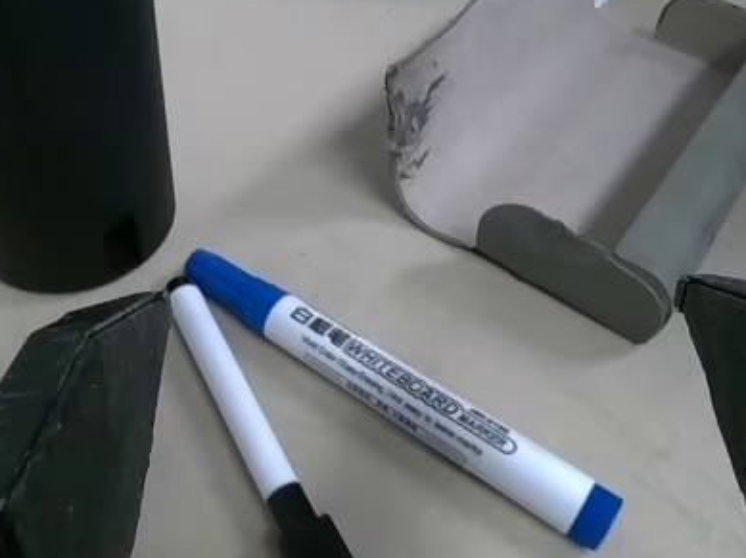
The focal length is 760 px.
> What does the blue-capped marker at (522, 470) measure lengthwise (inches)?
5 inches
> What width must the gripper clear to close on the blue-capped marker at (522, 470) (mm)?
12 millimeters
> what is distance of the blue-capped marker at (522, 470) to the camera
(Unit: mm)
156 millimeters
